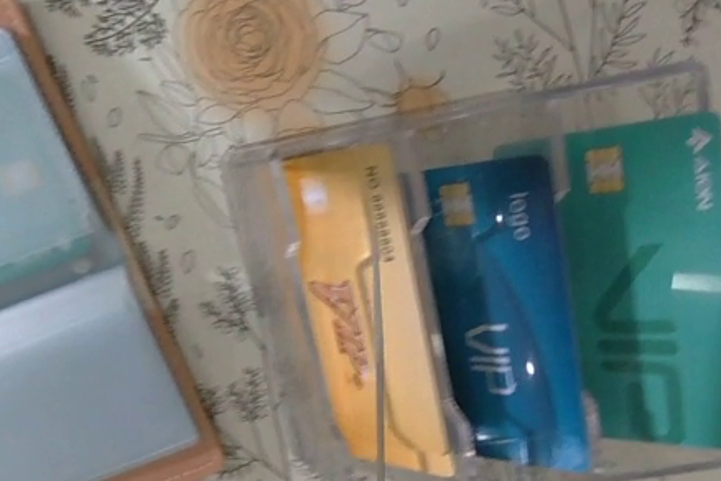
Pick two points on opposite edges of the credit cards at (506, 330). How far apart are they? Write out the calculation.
Physical span: about 8.3 cm
Opposite edges: (481, 163), (526, 463)
Span in pixels = sqrt((526 - 481)^2 + (463 - 163)^2) = 303 px
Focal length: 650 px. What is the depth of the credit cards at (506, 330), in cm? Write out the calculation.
Distance = focal length * physical span / span in pixels = 650 * 8.3 / 303 = 17.8 cm
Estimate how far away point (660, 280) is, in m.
0.159
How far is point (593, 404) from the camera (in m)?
0.167
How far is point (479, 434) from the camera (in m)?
0.186
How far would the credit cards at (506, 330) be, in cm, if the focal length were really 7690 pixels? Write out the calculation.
Distance = focal length * physical span / span in pixels = 7690 * 8.3 / 303 = 210.7 cm
